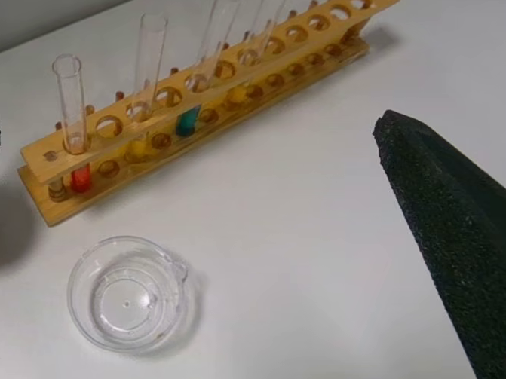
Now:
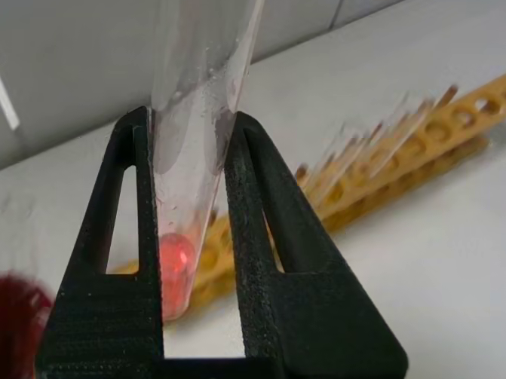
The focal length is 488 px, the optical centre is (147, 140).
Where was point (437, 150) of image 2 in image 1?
[318, 38]
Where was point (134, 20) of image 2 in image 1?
out of view
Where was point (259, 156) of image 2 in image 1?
on the gripper
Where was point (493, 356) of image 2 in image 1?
[369, 213]
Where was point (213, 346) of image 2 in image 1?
[128, 223]
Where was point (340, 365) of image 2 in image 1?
on the gripper
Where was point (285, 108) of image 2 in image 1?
[194, 24]
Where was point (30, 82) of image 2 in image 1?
out of view
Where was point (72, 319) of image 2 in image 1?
on the gripper
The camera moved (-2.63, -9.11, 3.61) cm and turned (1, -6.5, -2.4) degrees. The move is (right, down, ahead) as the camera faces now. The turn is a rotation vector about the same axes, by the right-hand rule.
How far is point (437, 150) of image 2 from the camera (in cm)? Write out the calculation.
In image 1: (318, 38)
Lens distortion: small
Without the rotation = (318, 38) rotated by (-1, 6.5, 2.4) degrees = (387, 51)
Shift in y = 51 - 150 = -99 px
Pixels from centre = 51 - 140 = -89 px
Depth = (focal length * move down - pixels from centre * move ahead) / shift = (488 * (-9.11) - (-89) * 3.61) / (-99) = (-4445.68 - (-321.29)) / (-99) = -4124.39 / (-99) = 41.7 cm
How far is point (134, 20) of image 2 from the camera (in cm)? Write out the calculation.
In image 1: out of view, so can't triangulate
Depth: about 45.5 cm
